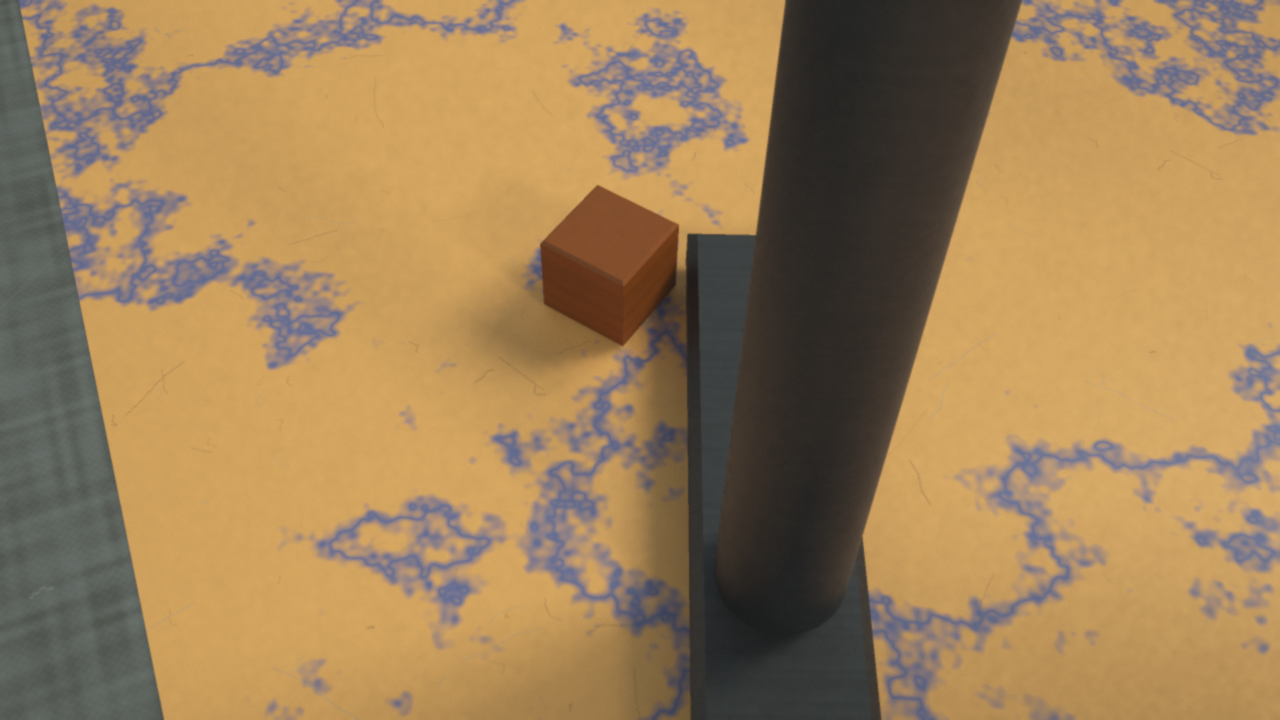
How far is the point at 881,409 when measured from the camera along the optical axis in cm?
16.9

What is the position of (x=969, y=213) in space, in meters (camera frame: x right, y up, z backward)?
(0.073, 0.032, -0.292)

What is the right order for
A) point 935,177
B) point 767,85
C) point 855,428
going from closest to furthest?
1. point 935,177
2. point 855,428
3. point 767,85

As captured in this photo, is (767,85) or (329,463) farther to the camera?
(767,85)

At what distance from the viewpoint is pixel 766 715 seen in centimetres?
20.7

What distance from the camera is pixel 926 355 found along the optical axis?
26.7 cm

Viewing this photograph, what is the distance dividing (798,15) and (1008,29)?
2.0 cm

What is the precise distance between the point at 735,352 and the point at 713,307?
0.012m

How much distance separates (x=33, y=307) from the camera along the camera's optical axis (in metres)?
0.271

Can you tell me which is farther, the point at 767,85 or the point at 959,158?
the point at 767,85

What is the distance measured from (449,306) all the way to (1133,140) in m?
0.163

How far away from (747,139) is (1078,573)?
0.410ft

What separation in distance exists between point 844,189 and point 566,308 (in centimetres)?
13.8

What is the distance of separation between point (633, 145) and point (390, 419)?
91 mm

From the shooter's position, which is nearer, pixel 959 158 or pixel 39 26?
pixel 959 158

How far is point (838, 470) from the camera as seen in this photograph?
0.580 ft

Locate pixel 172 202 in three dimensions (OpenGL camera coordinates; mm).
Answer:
(-103, 35, -290)

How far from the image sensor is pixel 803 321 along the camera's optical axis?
0.506 ft

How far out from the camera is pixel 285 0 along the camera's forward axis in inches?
13.13

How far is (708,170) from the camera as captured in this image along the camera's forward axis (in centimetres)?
29.9

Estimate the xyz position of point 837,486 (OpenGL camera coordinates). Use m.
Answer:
(0.027, -0.017, -0.180)

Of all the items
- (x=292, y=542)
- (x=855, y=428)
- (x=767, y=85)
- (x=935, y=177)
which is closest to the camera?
(x=935, y=177)

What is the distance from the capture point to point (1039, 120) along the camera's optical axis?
1.019ft
